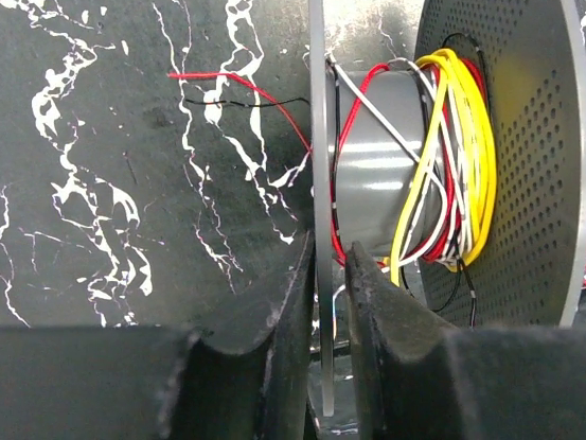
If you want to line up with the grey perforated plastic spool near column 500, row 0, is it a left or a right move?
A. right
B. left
A
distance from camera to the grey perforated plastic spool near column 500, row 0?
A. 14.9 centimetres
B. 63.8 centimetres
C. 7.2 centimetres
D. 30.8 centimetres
A
